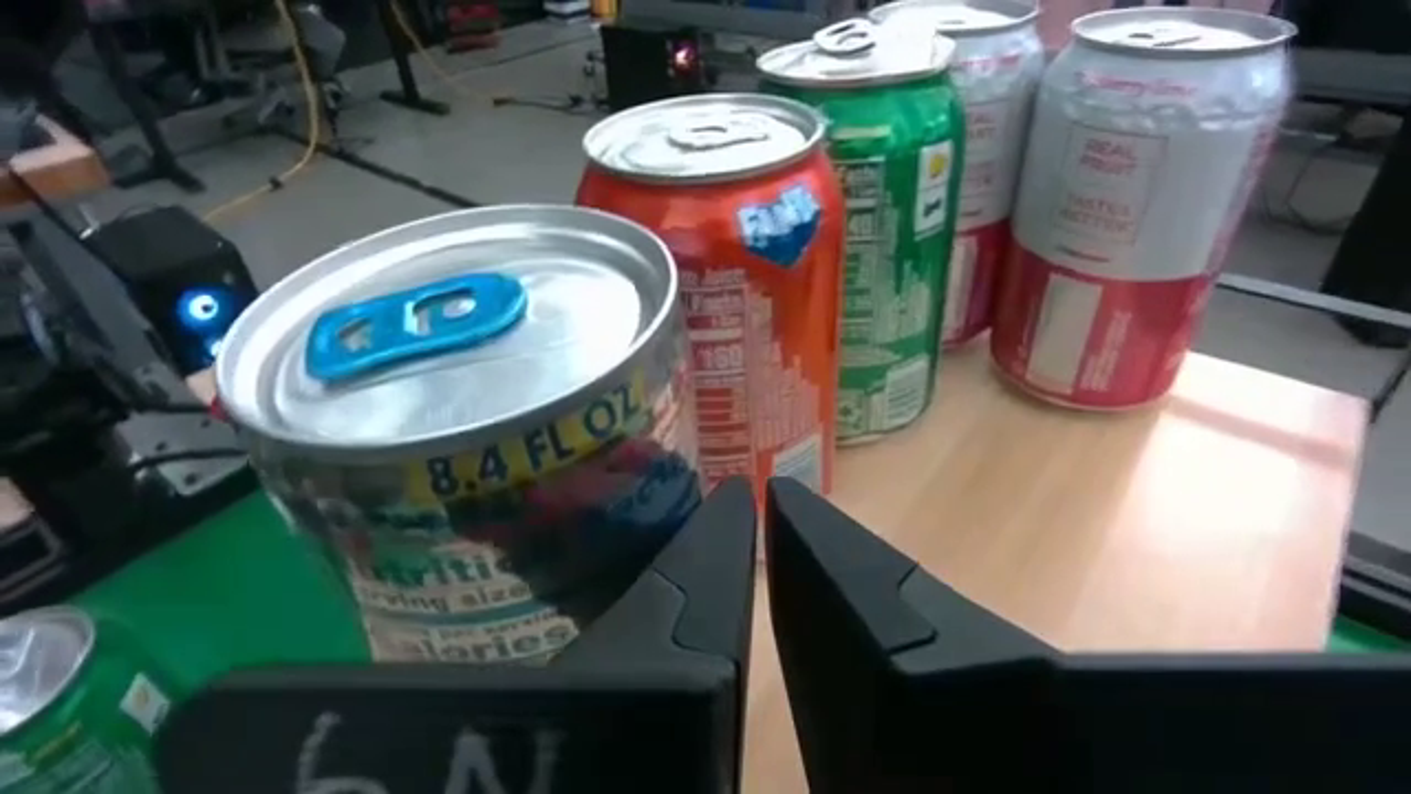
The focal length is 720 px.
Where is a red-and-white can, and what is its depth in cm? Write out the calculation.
Position in the image: (1125, 210)
Opposite edges: (1025, 158), (1231, 238)
Apparent size = sqrt((1231 - 1025)^2 + (238 - 158)^2) = 221 px
Physical size: about 6.3 cm
Distance = focal length * physical size / apparent size = 720 * 6.3 / 221 = 20.5 cm
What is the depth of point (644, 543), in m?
0.106
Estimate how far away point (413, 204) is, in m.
2.945
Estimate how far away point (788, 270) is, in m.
0.152
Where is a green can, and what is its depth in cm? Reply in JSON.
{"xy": [882, 221], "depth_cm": 19.3}
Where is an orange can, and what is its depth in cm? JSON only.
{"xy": [717, 290], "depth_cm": 14.9}
